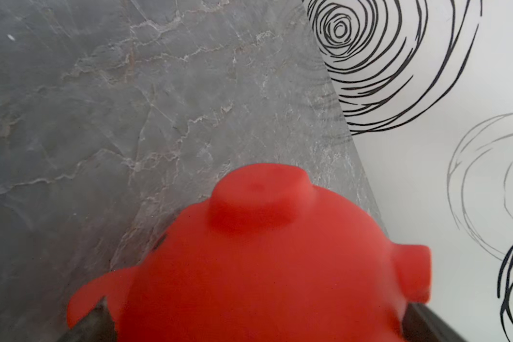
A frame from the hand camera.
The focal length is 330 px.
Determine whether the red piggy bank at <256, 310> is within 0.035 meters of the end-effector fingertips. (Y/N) Y
